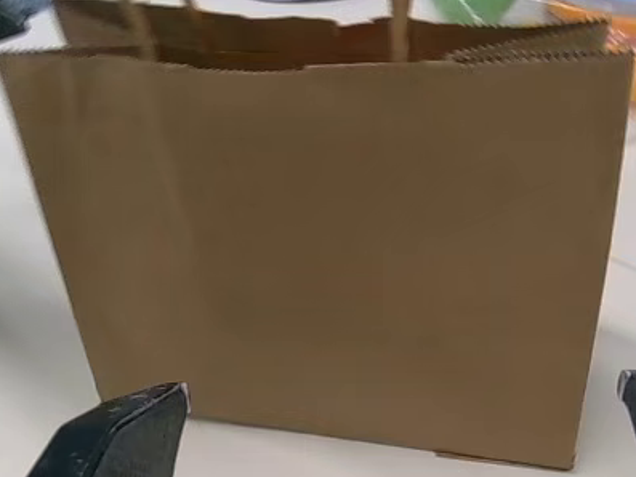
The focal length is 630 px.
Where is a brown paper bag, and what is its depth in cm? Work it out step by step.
Position in the image: (326, 234)
Edges: (23, 143), (611, 229)
Apparent span = sqrt((611 - 23)^2 + (229 - 143)^2) = 594 px
Real span ≈ 19.0 cm
Depth = focal length * real span / apparent span = 630 * 19.0 / 594 = 20.2 cm
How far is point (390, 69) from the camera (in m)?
0.17
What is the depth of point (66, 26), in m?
0.22
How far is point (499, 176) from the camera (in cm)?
17.9
